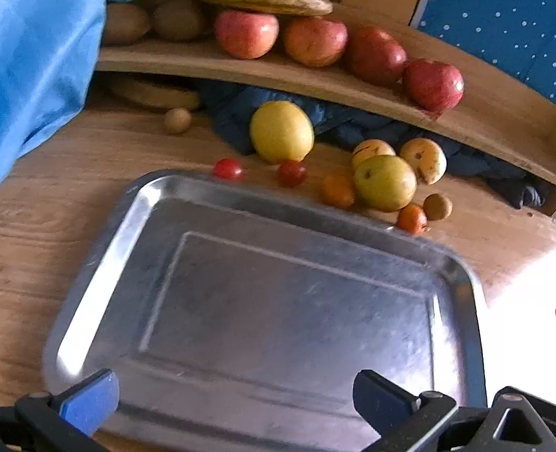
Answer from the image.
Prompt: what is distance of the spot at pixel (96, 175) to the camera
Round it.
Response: roughly 0.29 m

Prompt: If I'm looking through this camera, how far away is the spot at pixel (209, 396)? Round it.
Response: roughly 0.19 m

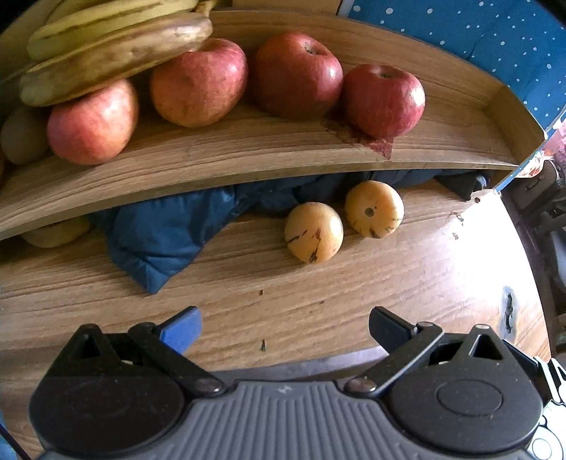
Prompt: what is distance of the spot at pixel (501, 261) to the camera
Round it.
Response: roughly 0.26 m

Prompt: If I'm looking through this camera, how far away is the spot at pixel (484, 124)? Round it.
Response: roughly 0.26 m

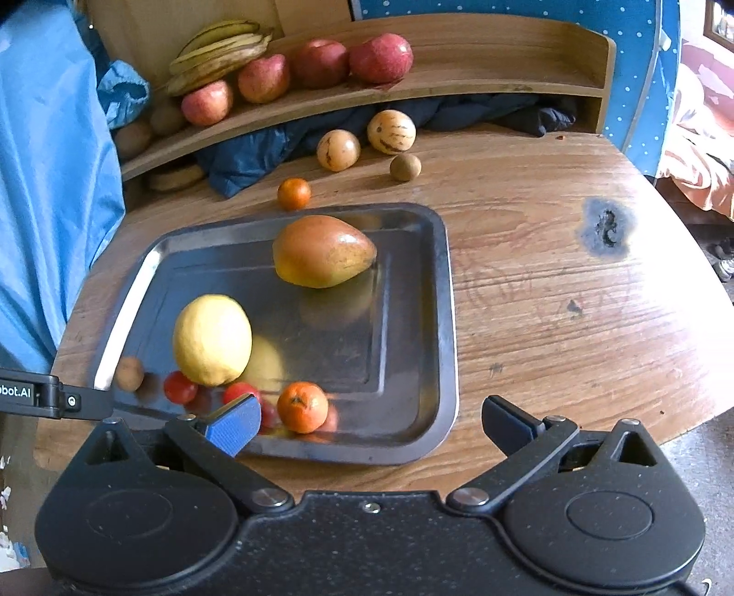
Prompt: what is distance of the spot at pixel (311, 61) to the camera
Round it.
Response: roughly 0.30 m

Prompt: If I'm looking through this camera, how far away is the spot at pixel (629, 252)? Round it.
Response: roughly 0.22 m

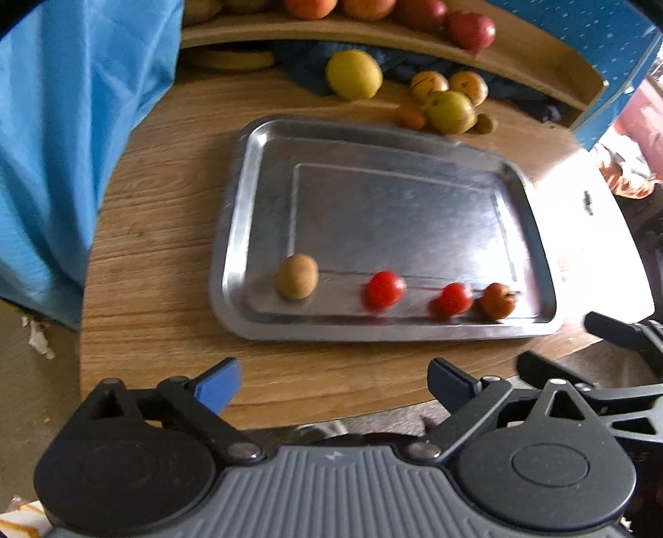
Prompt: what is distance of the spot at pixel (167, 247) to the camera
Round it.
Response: roughly 0.21 m

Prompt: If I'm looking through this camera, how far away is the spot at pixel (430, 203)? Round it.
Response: roughly 0.26 m

